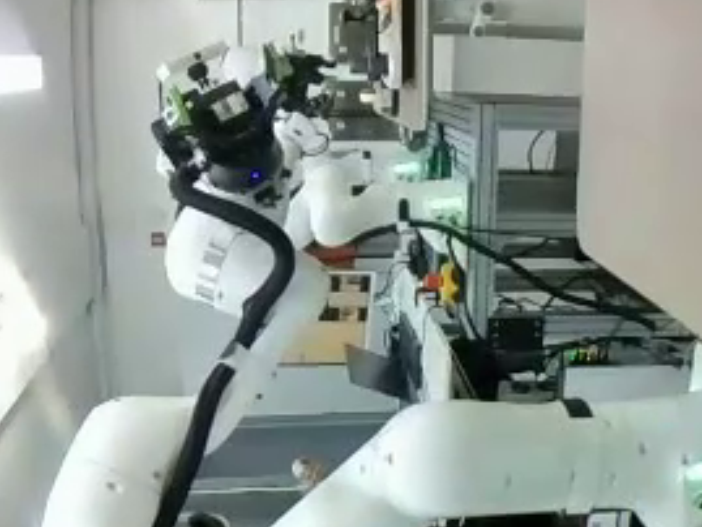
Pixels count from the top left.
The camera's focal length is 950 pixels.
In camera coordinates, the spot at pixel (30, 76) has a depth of 435.1 centimeters.
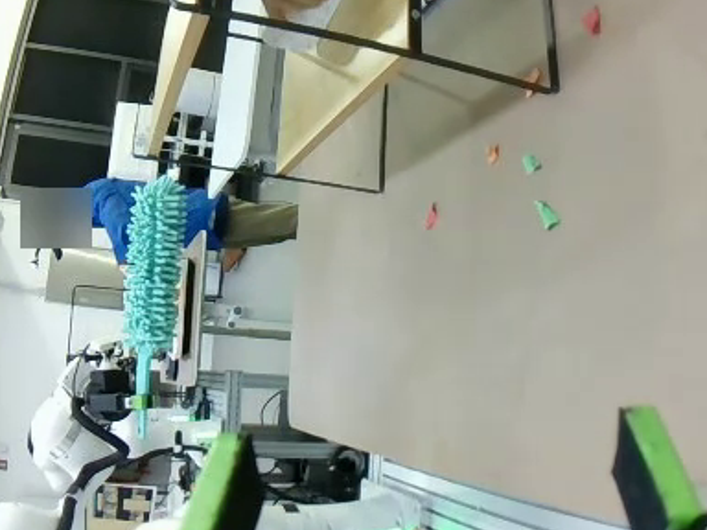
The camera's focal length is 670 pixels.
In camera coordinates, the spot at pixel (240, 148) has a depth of 189.5 centimeters.
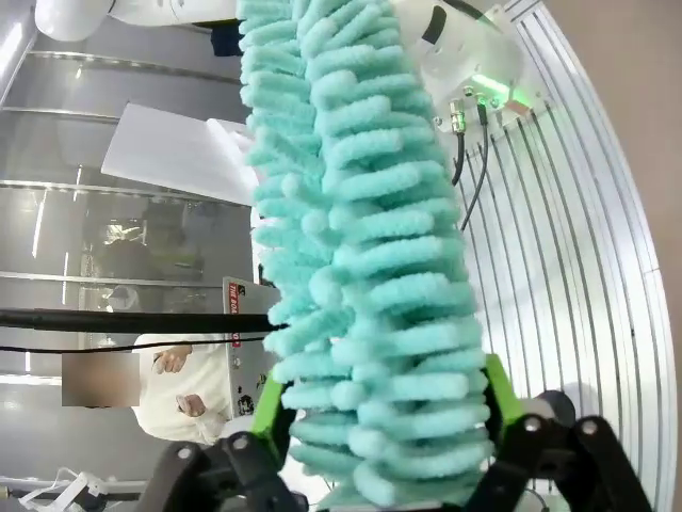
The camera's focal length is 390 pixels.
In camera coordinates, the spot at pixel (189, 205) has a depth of 214.0 centimeters.
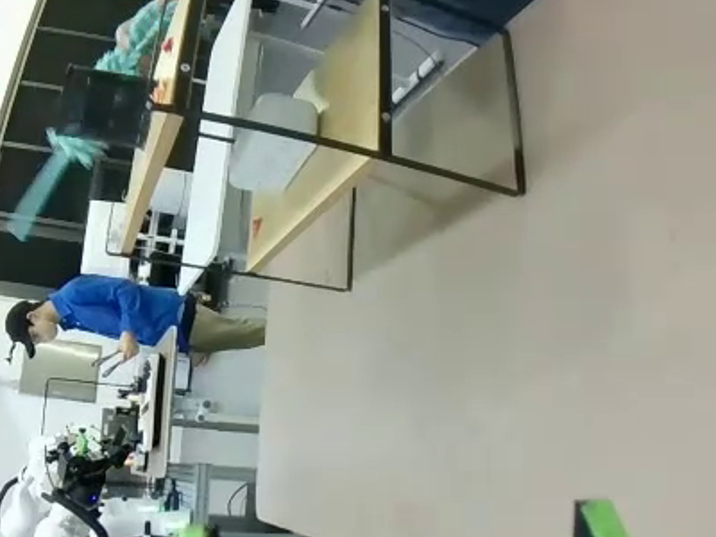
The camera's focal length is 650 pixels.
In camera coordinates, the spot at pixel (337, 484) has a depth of 85.7 centimeters.
